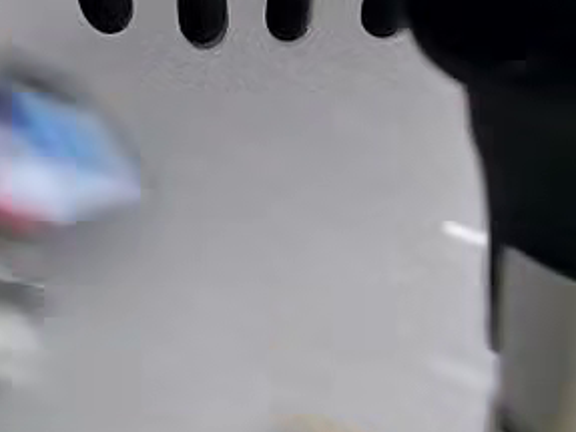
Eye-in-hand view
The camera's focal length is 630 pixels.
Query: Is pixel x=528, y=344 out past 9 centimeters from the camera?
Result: Yes
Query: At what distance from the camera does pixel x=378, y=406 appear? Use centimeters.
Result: 76.7 centimeters
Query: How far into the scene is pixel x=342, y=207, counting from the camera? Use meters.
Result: 0.949 meters
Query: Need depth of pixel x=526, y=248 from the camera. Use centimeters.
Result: 11.0 centimeters
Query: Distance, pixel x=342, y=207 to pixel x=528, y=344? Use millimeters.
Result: 774 millimeters
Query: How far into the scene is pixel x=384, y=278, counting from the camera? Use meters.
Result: 0.870 meters
